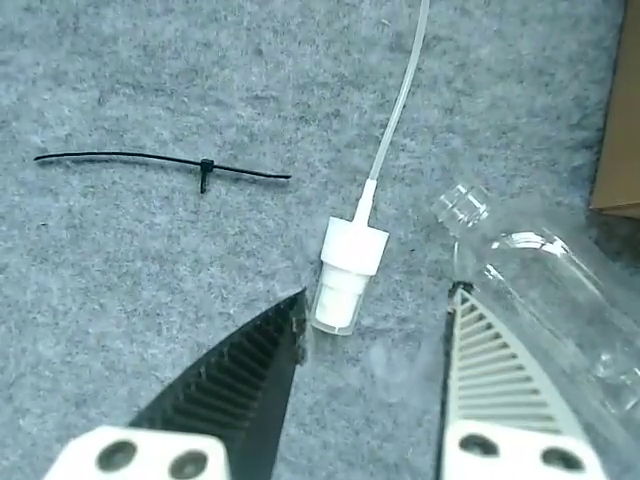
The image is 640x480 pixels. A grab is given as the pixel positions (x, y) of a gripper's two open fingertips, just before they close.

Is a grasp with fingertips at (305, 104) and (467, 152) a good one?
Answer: No

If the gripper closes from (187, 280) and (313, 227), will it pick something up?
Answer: No

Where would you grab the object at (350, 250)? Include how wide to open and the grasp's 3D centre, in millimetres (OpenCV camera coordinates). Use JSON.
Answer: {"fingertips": [[296, 243], [408, 271]], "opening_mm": 45, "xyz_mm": [12, 7, 175]}

